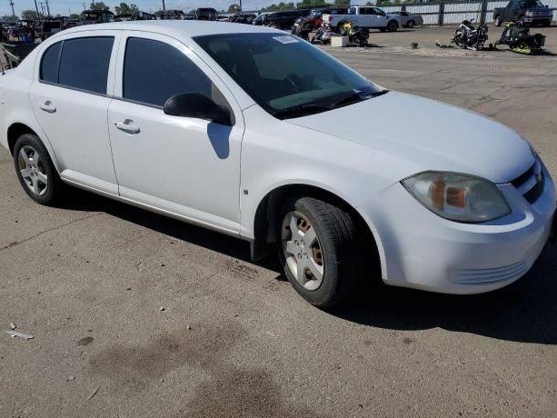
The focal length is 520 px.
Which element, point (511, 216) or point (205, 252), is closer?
point (511, 216)

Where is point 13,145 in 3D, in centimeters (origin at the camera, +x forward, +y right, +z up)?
(524, -268, 64)

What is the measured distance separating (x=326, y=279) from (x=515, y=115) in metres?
7.35

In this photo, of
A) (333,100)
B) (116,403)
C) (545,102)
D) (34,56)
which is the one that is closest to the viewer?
(116,403)

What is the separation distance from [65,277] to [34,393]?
129cm

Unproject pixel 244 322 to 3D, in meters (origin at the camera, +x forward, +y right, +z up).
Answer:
(3.24, -0.21, -0.71)

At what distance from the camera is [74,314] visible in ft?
11.0

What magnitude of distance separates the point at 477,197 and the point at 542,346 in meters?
0.95

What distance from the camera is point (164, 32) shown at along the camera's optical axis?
384 cm

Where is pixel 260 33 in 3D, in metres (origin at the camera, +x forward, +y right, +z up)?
(4.19, -0.15, 1.42)

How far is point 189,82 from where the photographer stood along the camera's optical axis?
143 inches

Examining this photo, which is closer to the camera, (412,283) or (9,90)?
(412,283)

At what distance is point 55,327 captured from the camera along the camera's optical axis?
3.22m

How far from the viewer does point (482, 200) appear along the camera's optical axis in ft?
8.98

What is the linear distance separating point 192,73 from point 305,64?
3.13 ft

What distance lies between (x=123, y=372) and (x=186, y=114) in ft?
5.14

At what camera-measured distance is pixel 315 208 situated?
3065mm

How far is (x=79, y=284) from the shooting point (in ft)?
12.2

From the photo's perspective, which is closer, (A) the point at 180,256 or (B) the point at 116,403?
(B) the point at 116,403

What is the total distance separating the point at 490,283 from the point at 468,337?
1.31 ft

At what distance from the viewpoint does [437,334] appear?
3057 millimetres

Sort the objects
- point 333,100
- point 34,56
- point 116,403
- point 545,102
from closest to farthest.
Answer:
point 116,403 → point 333,100 → point 34,56 → point 545,102

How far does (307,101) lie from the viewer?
3.56 m
